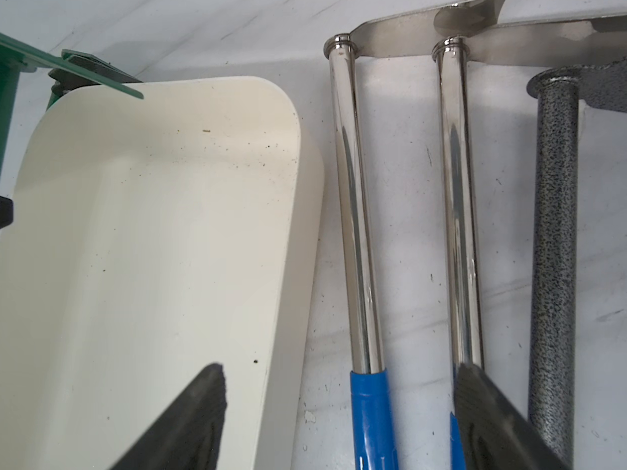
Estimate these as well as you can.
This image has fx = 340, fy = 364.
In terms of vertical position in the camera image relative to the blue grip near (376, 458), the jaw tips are further up.
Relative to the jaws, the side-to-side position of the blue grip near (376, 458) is 2.0 centimetres right.
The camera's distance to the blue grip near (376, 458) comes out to 20.9 centimetres.
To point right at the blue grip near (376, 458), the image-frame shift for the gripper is down.
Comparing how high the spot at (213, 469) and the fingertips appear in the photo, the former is lower.
